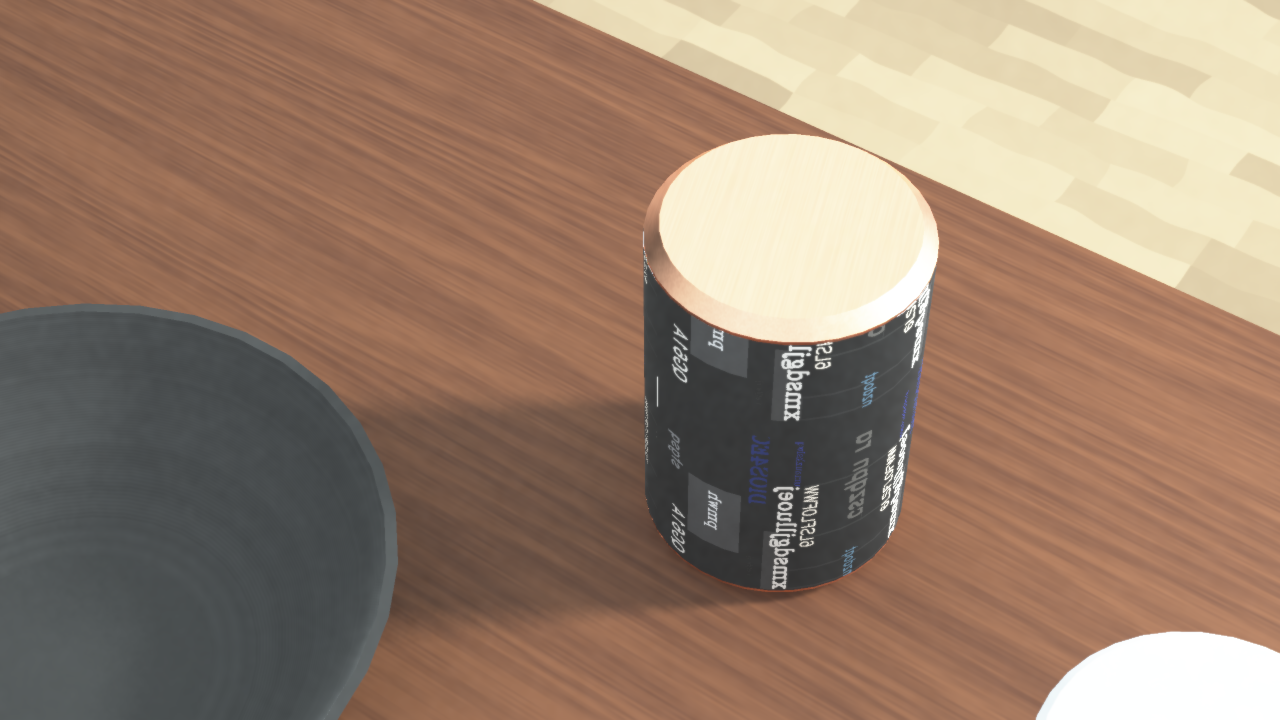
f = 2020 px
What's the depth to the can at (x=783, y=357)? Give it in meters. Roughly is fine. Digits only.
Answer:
0.49
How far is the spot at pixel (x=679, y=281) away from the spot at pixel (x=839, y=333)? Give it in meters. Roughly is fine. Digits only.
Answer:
0.04
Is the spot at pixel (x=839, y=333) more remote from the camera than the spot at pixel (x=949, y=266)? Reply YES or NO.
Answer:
NO
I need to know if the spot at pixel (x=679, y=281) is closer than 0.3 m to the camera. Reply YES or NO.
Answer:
NO
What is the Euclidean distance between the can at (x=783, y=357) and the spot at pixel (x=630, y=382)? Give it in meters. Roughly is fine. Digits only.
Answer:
0.13
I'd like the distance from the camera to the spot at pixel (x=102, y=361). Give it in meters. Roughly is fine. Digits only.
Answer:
0.57
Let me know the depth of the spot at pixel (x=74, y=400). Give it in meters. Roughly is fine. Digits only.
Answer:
0.58
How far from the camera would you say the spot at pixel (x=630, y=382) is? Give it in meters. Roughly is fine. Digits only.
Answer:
0.61
